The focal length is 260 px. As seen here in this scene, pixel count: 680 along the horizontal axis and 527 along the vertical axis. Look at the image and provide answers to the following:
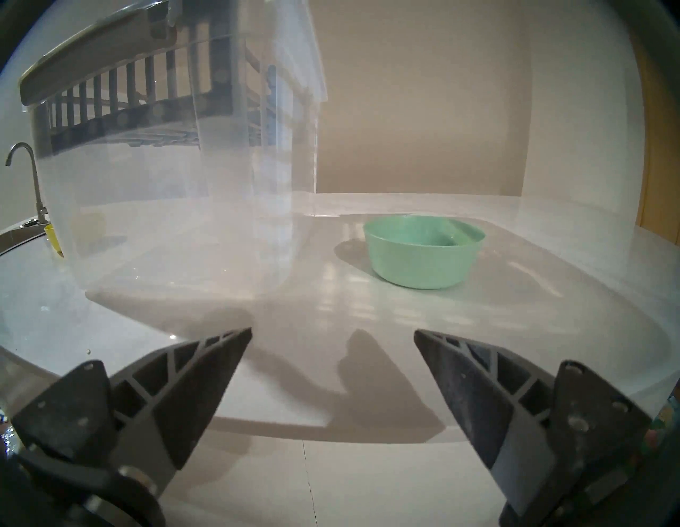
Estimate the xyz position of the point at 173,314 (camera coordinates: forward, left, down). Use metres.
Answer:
(0.198, 0.132, 0.044)

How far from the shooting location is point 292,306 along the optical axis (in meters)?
0.211

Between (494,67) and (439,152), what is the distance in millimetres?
438

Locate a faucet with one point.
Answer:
[36, 183]

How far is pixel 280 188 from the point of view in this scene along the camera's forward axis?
203 mm

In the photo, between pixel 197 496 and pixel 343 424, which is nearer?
pixel 197 496

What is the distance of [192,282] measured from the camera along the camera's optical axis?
0.223 metres

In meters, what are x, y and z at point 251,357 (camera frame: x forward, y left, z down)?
(0.155, 0.052, 0.060)

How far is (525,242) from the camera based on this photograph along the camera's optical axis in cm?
36.7

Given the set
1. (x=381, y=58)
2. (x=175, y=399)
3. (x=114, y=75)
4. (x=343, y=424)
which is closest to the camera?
(x=175, y=399)

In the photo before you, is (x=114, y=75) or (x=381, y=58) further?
(x=381, y=58)

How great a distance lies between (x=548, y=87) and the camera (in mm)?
848

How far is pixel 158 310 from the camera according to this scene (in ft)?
0.669

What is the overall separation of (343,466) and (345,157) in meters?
1.141

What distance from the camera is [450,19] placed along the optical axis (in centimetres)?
86.3

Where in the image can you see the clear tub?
[165, 221]

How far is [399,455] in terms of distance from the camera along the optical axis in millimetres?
102

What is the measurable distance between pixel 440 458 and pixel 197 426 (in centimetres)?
9.9

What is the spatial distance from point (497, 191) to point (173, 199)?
1.314m

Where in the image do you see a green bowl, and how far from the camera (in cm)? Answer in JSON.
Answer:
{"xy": [423, 253], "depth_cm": 20.7}
